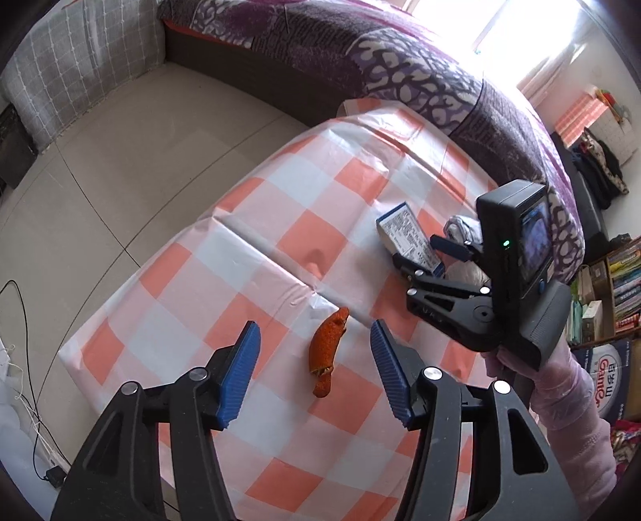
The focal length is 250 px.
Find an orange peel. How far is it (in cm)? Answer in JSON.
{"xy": [326, 354], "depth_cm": 19.2}
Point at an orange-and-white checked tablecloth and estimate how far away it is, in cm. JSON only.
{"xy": [281, 224], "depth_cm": 24.1}
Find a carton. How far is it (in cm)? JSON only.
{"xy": [408, 238], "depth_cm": 25.0}
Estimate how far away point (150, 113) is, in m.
0.545
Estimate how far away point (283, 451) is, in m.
0.175
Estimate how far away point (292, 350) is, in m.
0.207
